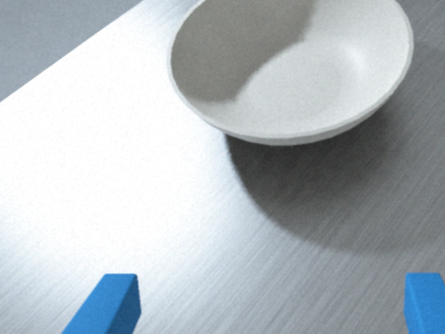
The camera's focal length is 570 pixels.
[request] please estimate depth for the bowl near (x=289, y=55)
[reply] about 422 mm
